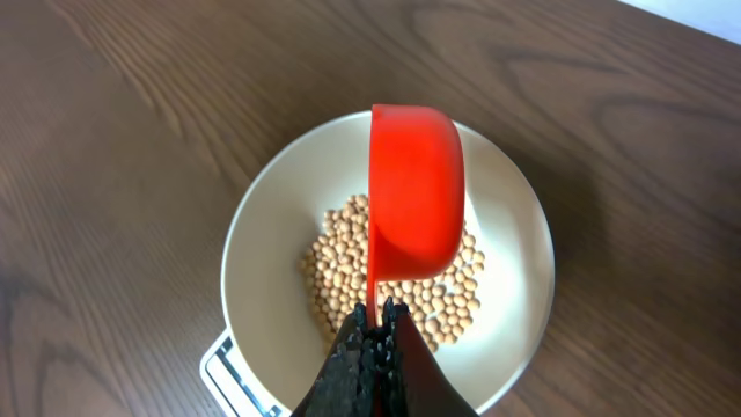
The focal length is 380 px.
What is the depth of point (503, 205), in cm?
19.8
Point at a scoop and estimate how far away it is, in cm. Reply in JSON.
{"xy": [415, 174], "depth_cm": 9.7}
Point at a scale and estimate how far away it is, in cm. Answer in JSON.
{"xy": [240, 394], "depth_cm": 26.2}
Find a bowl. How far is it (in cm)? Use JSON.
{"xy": [315, 174], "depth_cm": 24.2}
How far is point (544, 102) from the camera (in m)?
0.308
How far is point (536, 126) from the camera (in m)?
0.302
